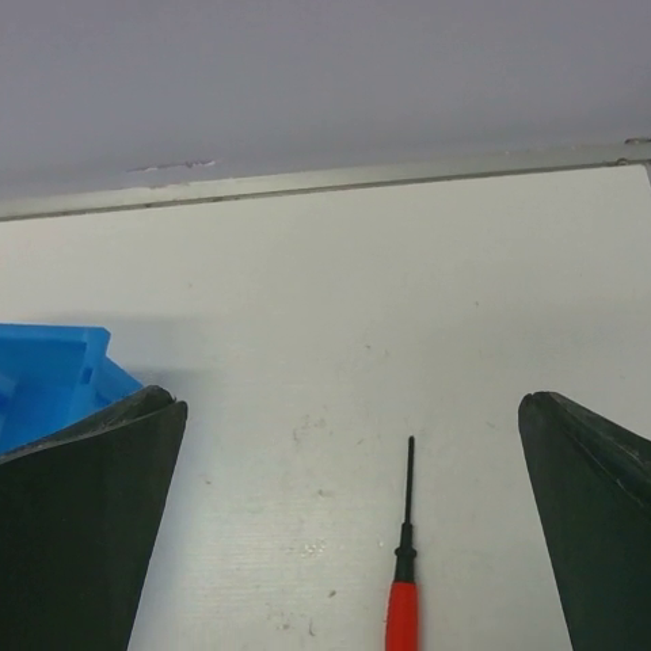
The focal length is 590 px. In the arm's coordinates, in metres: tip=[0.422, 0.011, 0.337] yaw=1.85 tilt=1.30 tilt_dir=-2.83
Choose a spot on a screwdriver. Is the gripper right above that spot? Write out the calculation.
Screwdriver: pixel (402, 593)
Where the gripper would land: (397, 528)
Error right in the picture: about 0.004 m
Error up in the picture: about -0.046 m
Picture right, in the arm's axes = (cos(yaw), sin(yaw)) = (cos(1.85), sin(1.85)) = (-0.276, 0.961)
Picture up, in the arm's axes = (-sin(yaw), cos(yaw)) = (-0.961, -0.276)
Move = error right * picture right + error up * picture up = 0.004 * (-0.276, 0.961) + (-0.046) * (-0.961, -0.276) = (0.043, 0.017) m
Goal = tip + move = (0.422, 0.011) + (0.043, 0.017) = (0.465, 0.028) m
Length of the move = sqrt(0.043^2 + 0.017^2) = 0.046 m
Lined up (within 0.02 m)? 0.046 >= 0.02, so no
